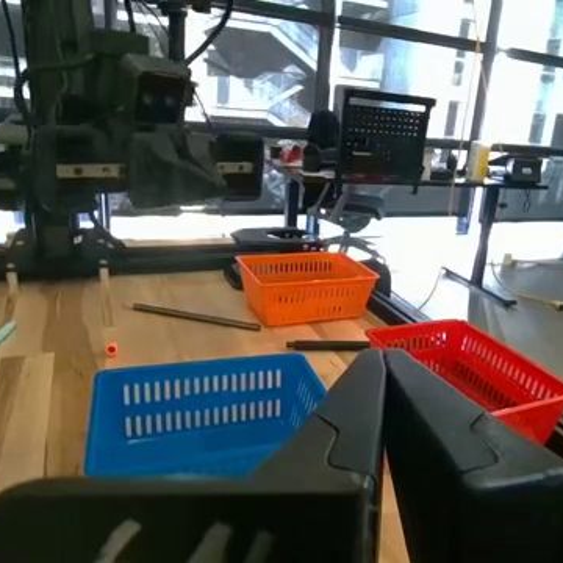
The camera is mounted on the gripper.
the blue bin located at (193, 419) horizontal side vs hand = left
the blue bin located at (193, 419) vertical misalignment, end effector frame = 0.170 m down
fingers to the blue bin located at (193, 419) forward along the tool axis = 0.219 m
